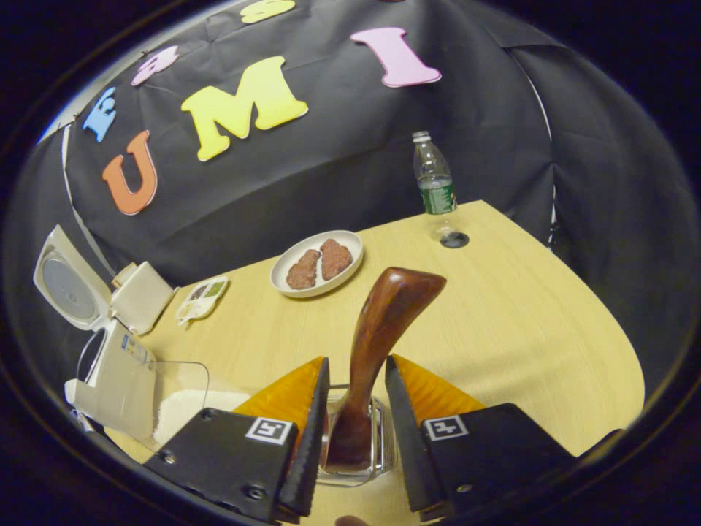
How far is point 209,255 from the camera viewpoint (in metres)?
0.679

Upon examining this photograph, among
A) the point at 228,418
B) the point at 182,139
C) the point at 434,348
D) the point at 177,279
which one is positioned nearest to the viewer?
the point at 228,418

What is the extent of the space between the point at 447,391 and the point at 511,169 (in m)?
0.778

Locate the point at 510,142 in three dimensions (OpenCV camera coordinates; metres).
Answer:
(0.493, -0.429, 0.511)

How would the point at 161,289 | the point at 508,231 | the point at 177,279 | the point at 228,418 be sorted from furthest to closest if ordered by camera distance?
the point at 177,279
the point at 161,289
the point at 508,231
the point at 228,418

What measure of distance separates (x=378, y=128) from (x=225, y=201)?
0.488 m

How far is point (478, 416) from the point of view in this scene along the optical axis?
0.060 m

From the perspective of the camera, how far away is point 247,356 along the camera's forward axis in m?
0.324

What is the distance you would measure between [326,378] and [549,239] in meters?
1.008

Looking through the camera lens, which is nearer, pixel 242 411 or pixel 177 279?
pixel 242 411

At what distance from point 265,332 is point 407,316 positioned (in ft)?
1.087

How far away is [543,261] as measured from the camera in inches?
10.73

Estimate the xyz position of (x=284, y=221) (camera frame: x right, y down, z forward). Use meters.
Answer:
(-0.188, -0.134, 0.645)

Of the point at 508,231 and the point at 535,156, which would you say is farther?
the point at 535,156

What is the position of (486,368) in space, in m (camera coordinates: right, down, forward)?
(0.141, 0.123, 0.191)

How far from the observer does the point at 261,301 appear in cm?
45.0

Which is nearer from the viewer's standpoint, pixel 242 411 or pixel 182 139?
pixel 242 411

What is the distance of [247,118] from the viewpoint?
49.3cm

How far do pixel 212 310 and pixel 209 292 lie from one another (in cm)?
8.6

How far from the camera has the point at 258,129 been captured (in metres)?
0.513

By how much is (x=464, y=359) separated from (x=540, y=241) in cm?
82.2

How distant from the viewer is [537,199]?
1.994 ft

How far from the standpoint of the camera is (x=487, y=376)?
183mm
